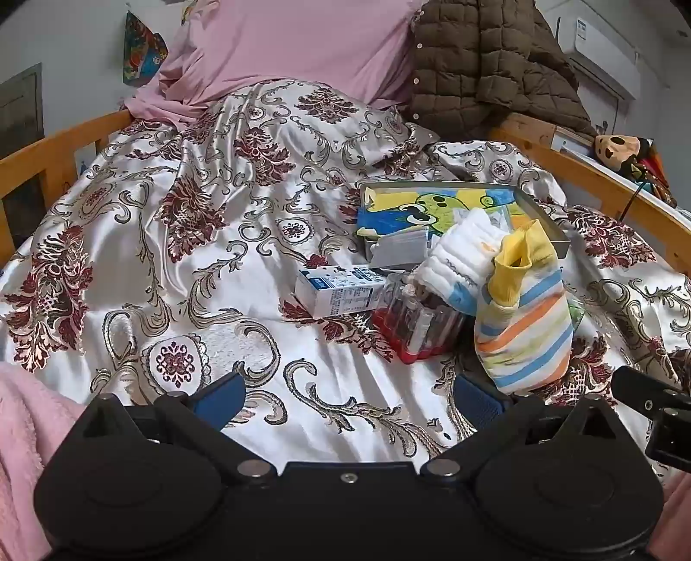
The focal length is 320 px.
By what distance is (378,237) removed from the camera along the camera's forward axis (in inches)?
18.41

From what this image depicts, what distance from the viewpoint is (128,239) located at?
303mm

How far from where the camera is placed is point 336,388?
0.272 metres

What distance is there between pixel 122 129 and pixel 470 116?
41.42 inches

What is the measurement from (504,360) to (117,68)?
1.606 m

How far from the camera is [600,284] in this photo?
0.413 meters

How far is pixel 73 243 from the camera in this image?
261 millimetres

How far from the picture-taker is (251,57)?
2.819 ft

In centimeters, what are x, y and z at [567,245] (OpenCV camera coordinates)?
(37.3, -9.3, 45.8)

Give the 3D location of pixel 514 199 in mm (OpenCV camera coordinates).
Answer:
(373, -227, 641)

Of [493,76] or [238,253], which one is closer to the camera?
[238,253]

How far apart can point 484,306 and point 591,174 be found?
1.928 ft

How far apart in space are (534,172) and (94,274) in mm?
893

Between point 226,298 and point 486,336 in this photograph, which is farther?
point 226,298

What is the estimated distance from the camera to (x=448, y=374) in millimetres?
319

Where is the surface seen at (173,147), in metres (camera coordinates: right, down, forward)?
(-0.393, -0.339, 0.587)

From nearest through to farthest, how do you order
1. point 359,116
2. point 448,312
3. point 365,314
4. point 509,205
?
point 448,312
point 365,314
point 509,205
point 359,116

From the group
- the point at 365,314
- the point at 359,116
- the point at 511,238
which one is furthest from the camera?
the point at 359,116

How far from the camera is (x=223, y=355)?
0.275 metres

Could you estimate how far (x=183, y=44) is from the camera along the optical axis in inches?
28.51

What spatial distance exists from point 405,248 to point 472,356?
0.150m

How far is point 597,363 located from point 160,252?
1.864ft

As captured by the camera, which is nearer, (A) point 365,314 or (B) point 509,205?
(A) point 365,314
